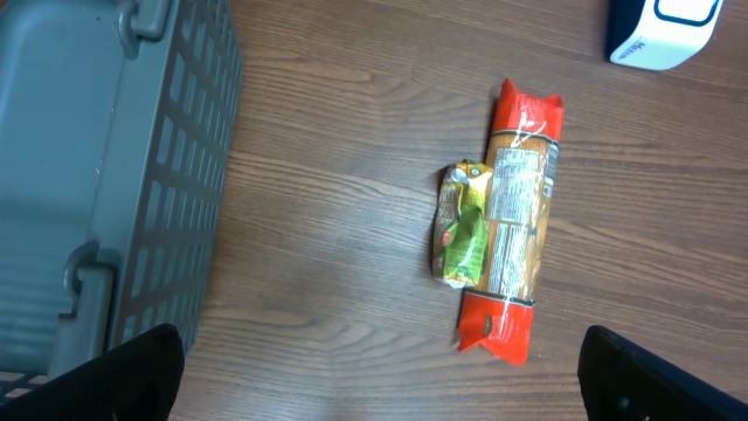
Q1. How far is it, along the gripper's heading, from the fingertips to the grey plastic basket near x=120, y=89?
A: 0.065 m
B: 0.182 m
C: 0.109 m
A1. C

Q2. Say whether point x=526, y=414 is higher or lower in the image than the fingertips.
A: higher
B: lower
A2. B

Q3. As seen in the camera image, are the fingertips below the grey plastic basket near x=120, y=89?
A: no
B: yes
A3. B

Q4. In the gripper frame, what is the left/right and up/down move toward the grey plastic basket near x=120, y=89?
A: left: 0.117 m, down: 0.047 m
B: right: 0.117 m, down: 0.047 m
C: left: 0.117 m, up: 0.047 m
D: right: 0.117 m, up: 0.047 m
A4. C

